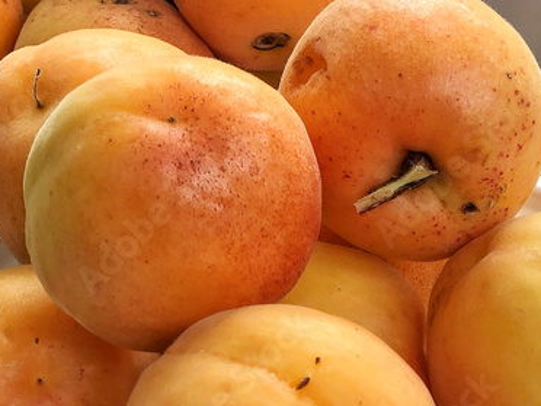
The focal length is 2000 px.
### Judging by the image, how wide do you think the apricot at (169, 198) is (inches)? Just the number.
1.9

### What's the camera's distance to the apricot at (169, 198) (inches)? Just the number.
14.8

